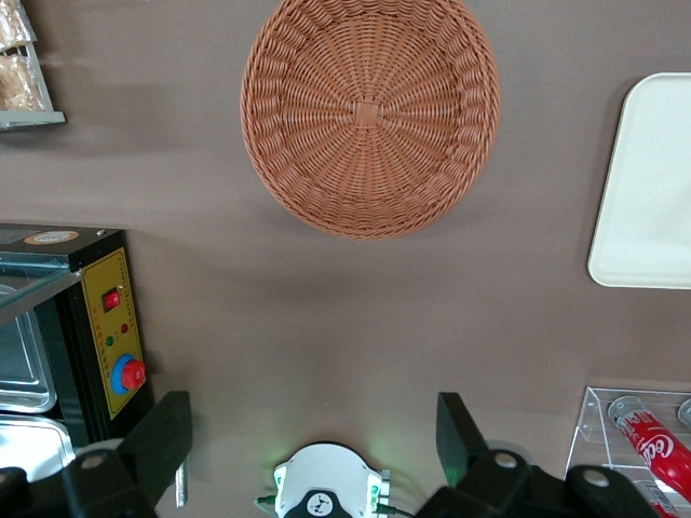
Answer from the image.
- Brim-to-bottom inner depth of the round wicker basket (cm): 4
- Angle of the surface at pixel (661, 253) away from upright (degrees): 90
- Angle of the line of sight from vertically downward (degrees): 20
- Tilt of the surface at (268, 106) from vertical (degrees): 31
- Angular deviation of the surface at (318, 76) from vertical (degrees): 88
